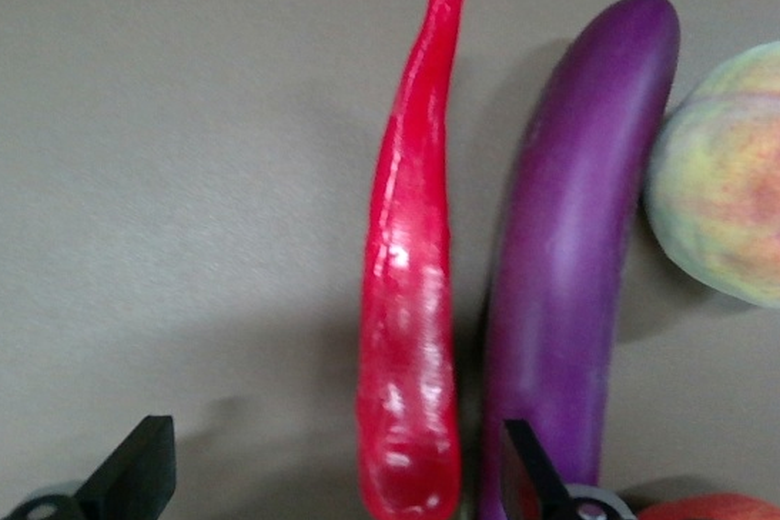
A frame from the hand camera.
> In this image, would the peach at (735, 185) be right or left of the red chili pepper?
right
> The red chili pepper is the target. Which way does the eggplant have to move in the image to reach it, right or left?
left
> Is the peach located up or down from the red chili pepper, as seen in the picture?
up
> As seen in the frame, should the red chili pepper be carried up or down to reach the eggplant?
up
